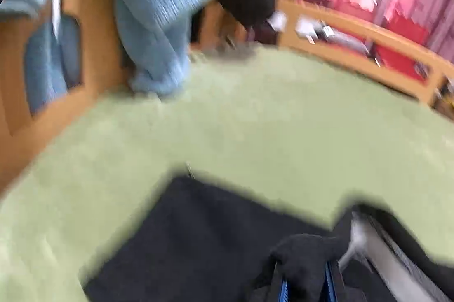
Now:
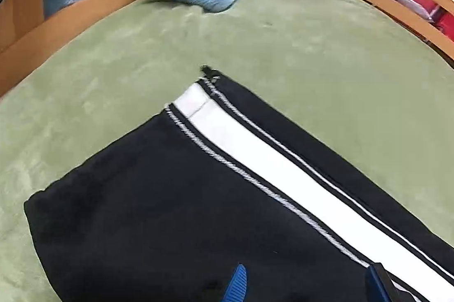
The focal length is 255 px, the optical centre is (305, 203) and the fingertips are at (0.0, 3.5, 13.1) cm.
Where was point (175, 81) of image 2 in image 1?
[150, 164]
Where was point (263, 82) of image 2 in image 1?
[223, 154]
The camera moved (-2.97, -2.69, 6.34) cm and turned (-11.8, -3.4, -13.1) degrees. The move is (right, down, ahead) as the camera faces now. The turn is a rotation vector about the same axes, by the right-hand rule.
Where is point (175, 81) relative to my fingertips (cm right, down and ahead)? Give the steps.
Same point in image 1: (150, 164)
Lens distortion: too large to triangulate
Depth ≈ 22.3 cm
Right of the camera ≈ -13.9 cm
Down from the camera ≈ -13.0 cm
Offset = (right, down, depth) - fingertips = (-13.9, -13.0, 22.3) - (0.0, 3.5, 13.1) = (-13.9, -16.5, 9.2) cm
Between the fingers? no
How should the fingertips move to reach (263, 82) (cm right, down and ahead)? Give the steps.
Same point in image 1: (223, 154)
Lens distortion: too large to triangulate
Depth ≈ 27.6 cm
Right of the camera ≈ -5.0 cm
Down from the camera ≈ -14.4 cm
Offset = (right, down, depth) - fingertips = (-5.0, -14.4, 27.6) - (0.0, 3.5, 13.1) = (-5.0, -17.9, 14.5) cm
Between the fingers? no
